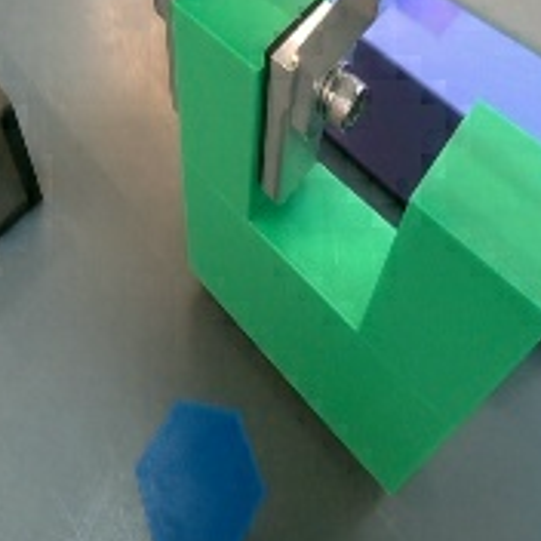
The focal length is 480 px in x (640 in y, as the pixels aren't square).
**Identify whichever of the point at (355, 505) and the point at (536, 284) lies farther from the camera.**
The point at (355, 505)

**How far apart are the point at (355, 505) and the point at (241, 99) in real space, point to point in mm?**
122 millimeters

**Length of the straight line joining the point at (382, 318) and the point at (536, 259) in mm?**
39 millimeters

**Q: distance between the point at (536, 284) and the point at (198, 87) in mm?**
88 millimeters

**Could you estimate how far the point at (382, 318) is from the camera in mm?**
128 millimeters

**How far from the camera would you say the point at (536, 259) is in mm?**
97 millimeters

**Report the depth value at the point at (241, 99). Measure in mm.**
121 millimeters

